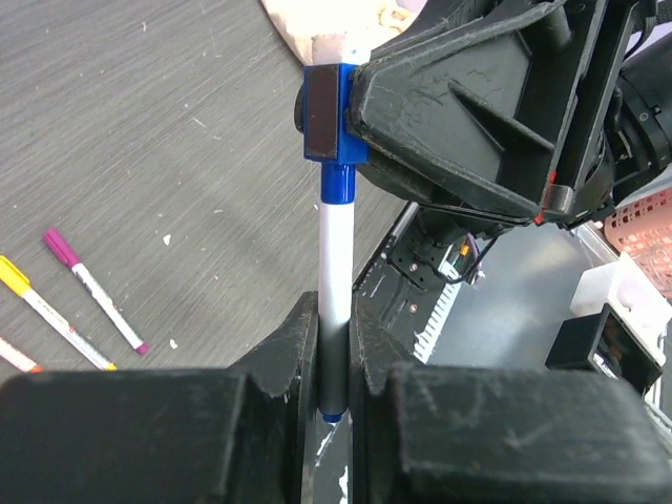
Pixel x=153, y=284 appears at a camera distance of 15.8 in.
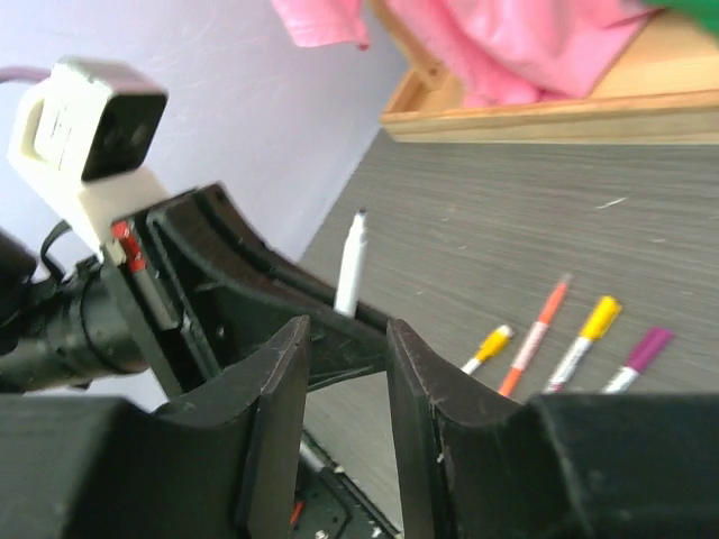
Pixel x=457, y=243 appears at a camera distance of 20.8 in.
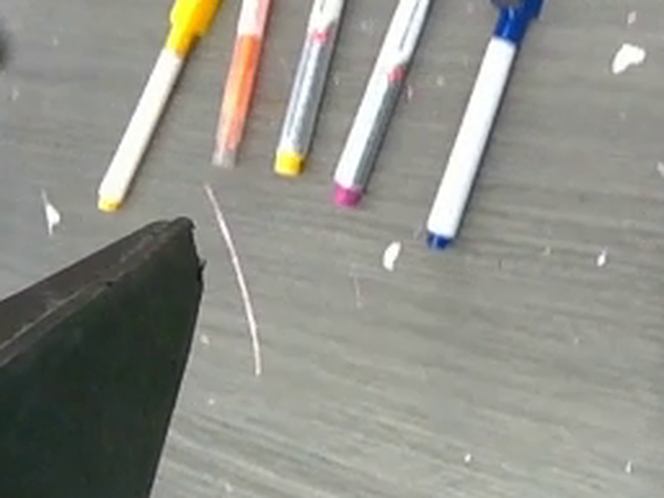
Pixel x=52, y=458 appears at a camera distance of 4.5 in.
